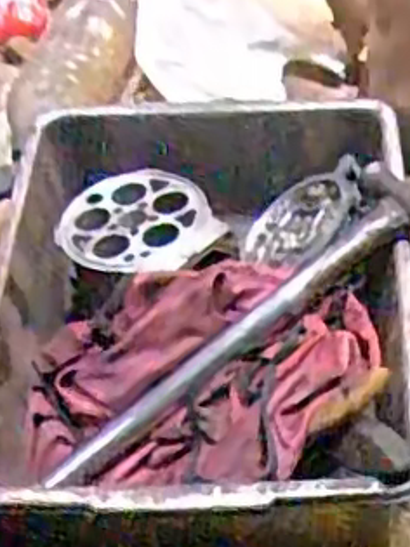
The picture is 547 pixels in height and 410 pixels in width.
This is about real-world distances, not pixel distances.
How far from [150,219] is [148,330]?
0.108 metres

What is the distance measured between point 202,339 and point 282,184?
215 millimetres

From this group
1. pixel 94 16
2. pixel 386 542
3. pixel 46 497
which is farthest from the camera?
pixel 94 16

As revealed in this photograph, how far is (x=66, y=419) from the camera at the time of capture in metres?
0.716

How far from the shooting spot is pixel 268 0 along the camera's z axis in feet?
3.432

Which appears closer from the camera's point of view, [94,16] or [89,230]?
[89,230]

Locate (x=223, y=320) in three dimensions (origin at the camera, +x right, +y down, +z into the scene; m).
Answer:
(0.013, 0.034, 0.702)

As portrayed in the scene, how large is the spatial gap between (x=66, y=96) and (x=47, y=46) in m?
0.063

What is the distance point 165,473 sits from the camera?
0.687m

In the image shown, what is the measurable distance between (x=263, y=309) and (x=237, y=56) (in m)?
0.420

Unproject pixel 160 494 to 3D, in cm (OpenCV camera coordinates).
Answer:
(-2.7, 13.5, 58.6)

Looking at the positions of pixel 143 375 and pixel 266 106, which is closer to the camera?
pixel 143 375

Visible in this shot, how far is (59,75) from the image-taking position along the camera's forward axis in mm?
987

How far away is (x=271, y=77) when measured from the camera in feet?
3.409

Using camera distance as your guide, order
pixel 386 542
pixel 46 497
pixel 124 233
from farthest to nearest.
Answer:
pixel 124 233, pixel 386 542, pixel 46 497

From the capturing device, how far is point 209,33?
1.030 m

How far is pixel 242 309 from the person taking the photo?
2.329ft

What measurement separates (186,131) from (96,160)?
0.266ft

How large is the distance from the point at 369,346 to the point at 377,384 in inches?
4.52

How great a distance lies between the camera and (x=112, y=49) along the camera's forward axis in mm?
1021

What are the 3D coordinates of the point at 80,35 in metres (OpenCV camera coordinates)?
(-0.124, -0.237, 1.023)

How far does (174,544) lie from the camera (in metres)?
0.683
